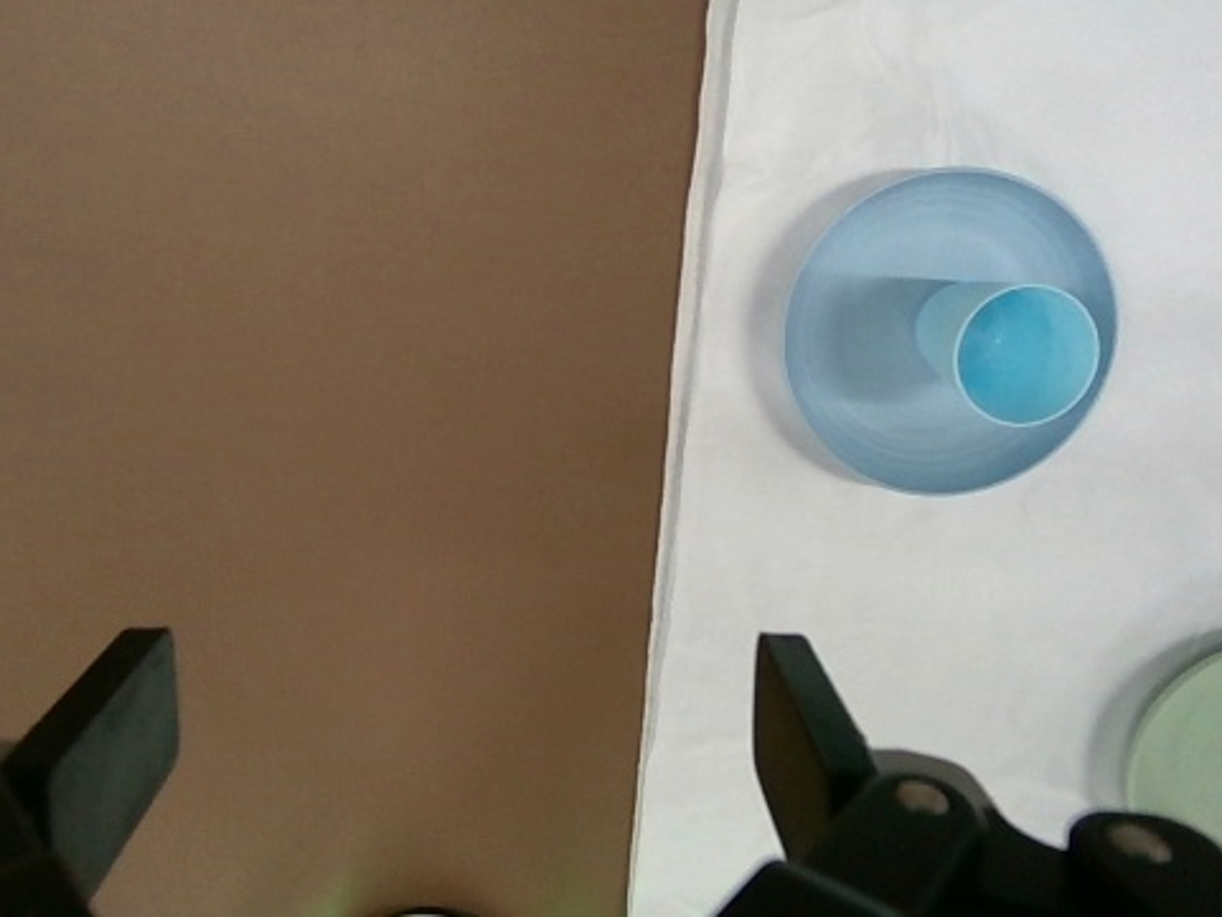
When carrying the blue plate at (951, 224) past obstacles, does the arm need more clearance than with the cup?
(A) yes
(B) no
A
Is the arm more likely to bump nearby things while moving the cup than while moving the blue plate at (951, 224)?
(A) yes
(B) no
B
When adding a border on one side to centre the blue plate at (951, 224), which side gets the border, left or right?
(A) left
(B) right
B
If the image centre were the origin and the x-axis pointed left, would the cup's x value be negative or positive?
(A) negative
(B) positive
A
